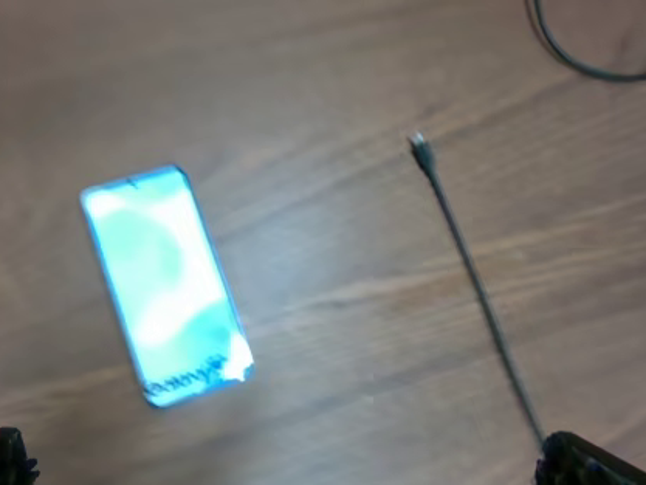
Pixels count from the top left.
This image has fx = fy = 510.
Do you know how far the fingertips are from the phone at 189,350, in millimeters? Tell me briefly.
The straight-line distance between the gripper tips and the phone at 189,350 is 260 millimeters.
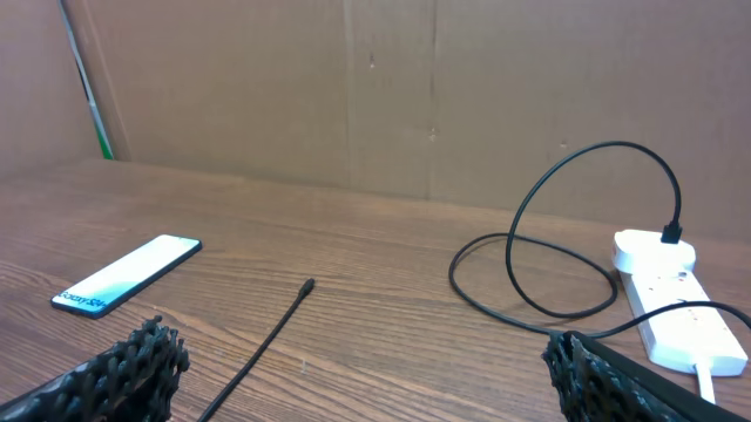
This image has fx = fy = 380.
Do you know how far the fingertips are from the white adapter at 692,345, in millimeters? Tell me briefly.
The straight-line distance between the gripper tips and the white adapter at 692,345 is 347 millimeters.
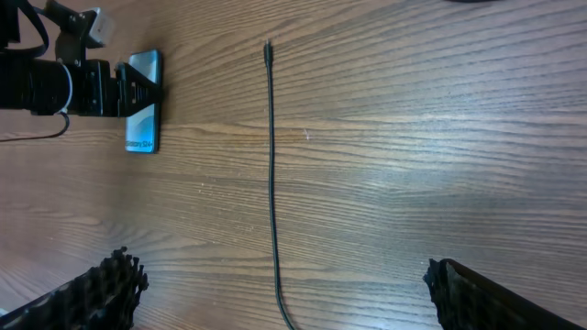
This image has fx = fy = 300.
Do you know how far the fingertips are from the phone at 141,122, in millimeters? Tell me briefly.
The straight-line distance between the gripper tips and the phone at 141,122 is 435 millimeters.
